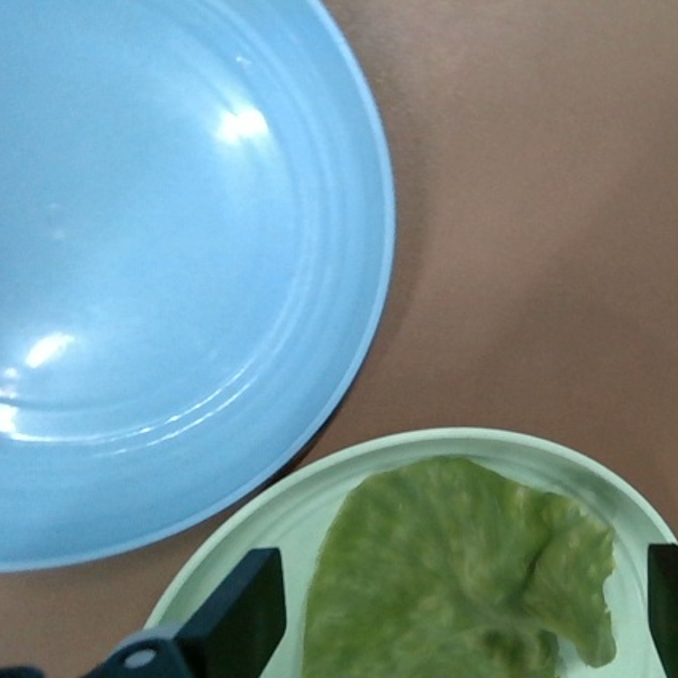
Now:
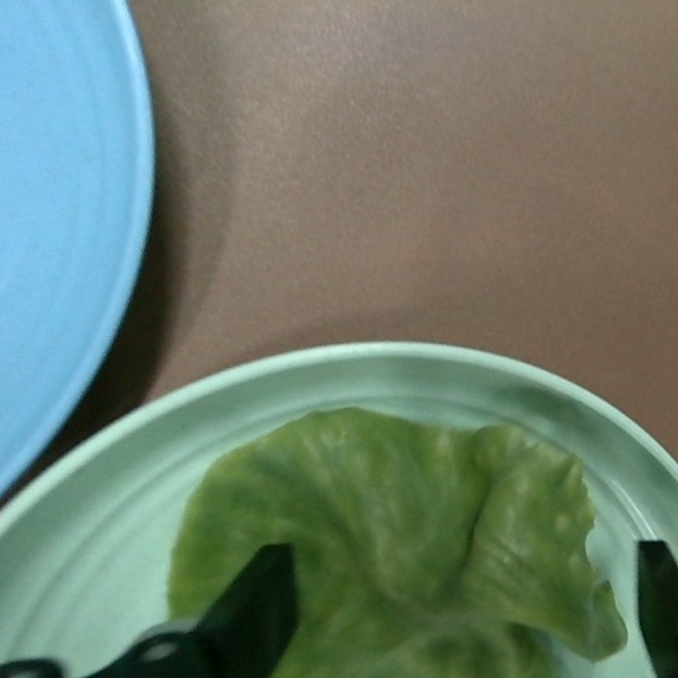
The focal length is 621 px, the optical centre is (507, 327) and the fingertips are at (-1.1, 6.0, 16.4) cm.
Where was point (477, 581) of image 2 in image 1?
[532, 601]
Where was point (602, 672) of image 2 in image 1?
[590, 674]
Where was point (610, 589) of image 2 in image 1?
[610, 617]
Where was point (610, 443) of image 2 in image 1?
[632, 515]
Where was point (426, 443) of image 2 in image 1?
[507, 493]
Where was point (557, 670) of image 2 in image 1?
[558, 667]
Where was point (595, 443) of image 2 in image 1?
[621, 514]
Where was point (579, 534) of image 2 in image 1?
[601, 579]
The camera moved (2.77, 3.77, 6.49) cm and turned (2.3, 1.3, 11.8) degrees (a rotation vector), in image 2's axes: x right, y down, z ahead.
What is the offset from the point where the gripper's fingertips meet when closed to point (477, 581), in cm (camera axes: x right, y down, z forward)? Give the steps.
In image 1: (532, 601)
Lens distortion: small
With the camera's turn undone = (532, 601) rotated by (-2.3, -1.3, -11.8) degrees = (577, 621)
Disparity in x = 577 - 477 = 100 px
Pixels from centre = 577 - 507 = 70 px
Depth = (focal length * move right - pixels from centre * move ahead) / disparity = (621 * 2.77 - 70 * 6.49) / 100 = (1720.17 - 454.3) / 100 = 1265.87 / 100 = 12.7 cm
Right of the camera = (x - centre x) * depth / focal length = (477 - 507) * 12.7 / 621 = -0.6 cm
Down from the camera = (y - centre y) * depth / focal length = (581 - 327) * 12.7 / 621 = 5.2 cm
Offset = (right, down, depth) - fingertips = (-0.6, 5.2, 12.7) - (-1.1, 6.0, 16.4) = (0.5, -0.8, -3.7) cm
Between the fingers? maybe
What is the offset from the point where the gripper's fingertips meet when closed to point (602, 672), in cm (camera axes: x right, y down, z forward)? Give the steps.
In image 1: (590, 674)
Lens distortion: small
With the camera's turn undone = (590, 674) rotated by (-2.3, -1.3, -11.8) degrees = (651, 682)
Disparity in x = 651 - 602 = 49 px
Pixels from centre = 651 - 507 = 144 px
Depth = (focal length * move right - pixels from centre * move ahead) / disparity = (621 * 2.77 - 144 * 6.49) / 49 = (1720.17 - 934.56) / 49 = 785.61 / 49 = 16.0 cm
Right of the camera = (x - centre x) * depth / focal length = (602 - 507) * 16.0 / 621 = 2.4 cm
Down from the camera = (y - centre y) * depth / focal length = (672 - 327) * 16.0 / 621 = 8.9 cm
Offset = (right, down, depth) - fingertips = (2.4, 8.9, 16.0) - (-1.1, 6.0, 16.4) = (3.5, 2.9, -0.4) cm
Between the fingers? no
